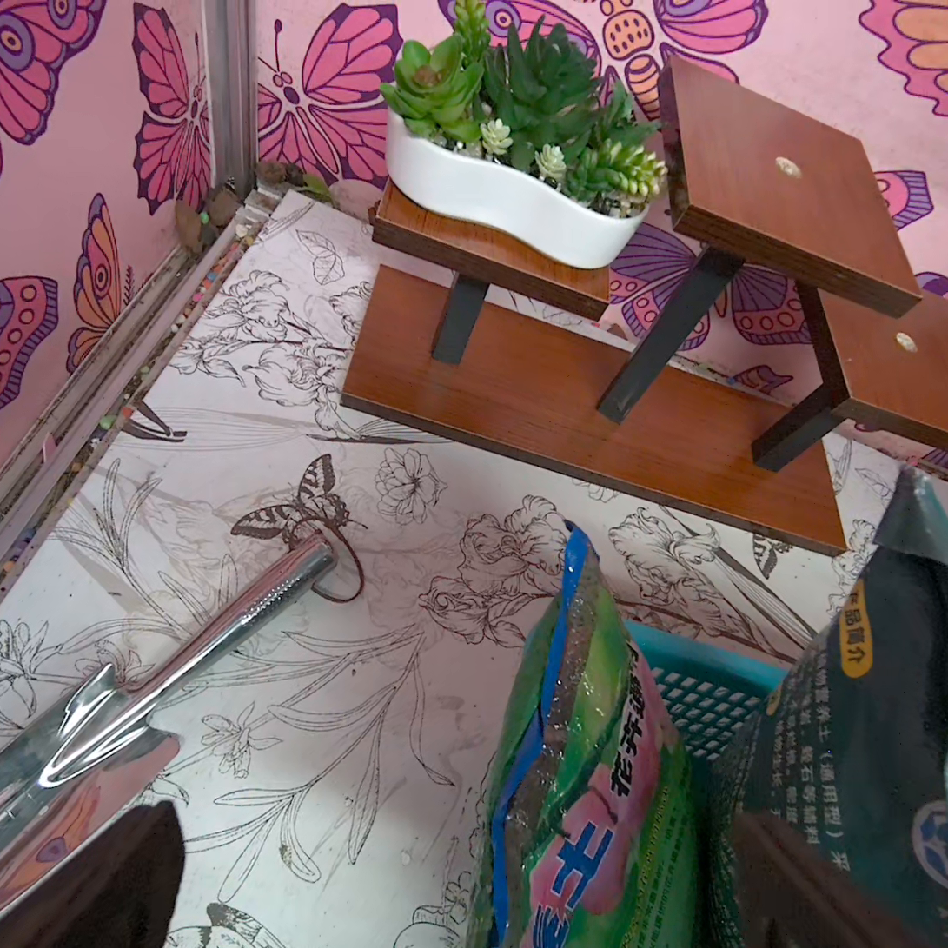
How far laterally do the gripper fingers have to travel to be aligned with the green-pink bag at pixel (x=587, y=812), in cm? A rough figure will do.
right: 4
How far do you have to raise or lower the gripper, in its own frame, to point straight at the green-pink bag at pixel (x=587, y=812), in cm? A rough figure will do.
down: 9
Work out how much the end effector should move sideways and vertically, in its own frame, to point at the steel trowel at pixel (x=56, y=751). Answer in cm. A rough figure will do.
left: 20, then down: 15
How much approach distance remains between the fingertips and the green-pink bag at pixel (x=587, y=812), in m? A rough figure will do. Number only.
0.07
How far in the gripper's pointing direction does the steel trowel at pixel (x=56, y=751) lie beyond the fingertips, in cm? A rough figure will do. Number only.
15
